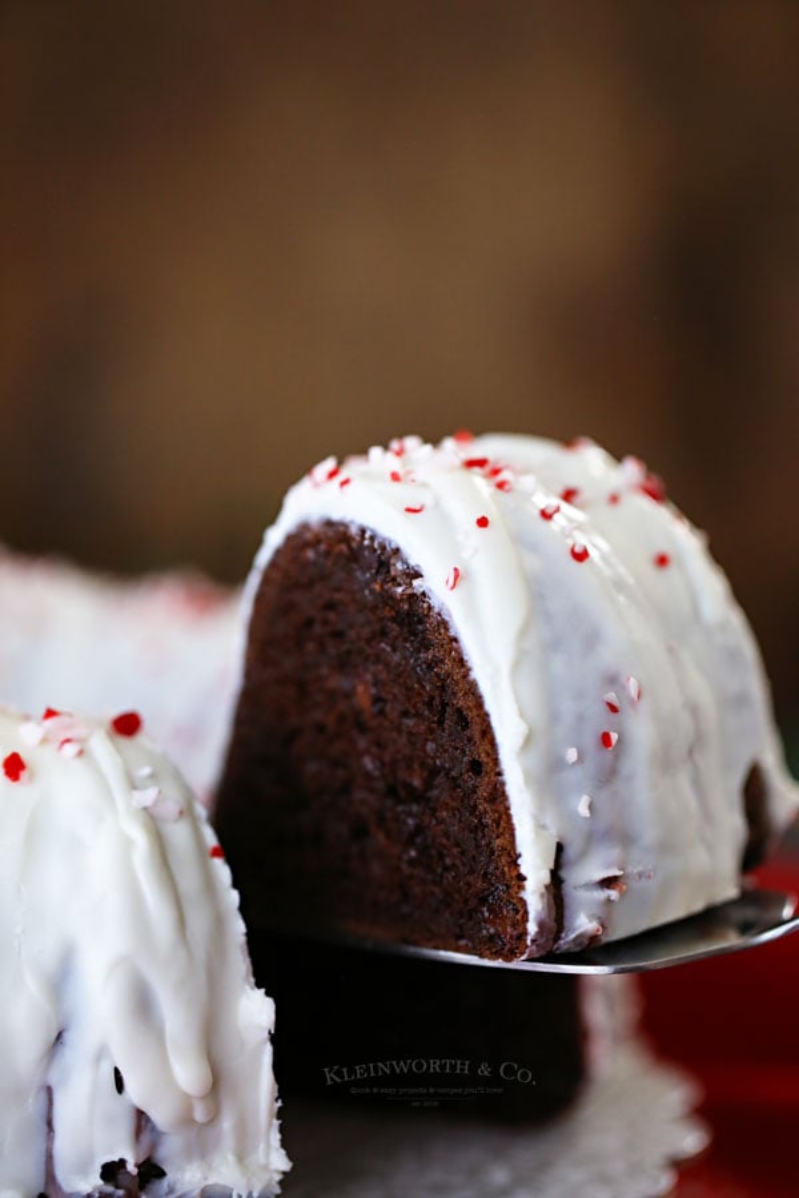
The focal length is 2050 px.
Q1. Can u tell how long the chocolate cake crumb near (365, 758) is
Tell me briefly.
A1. The longest visible dimension of the chocolate cake crumb near (365, 758) is 8.0 cm.

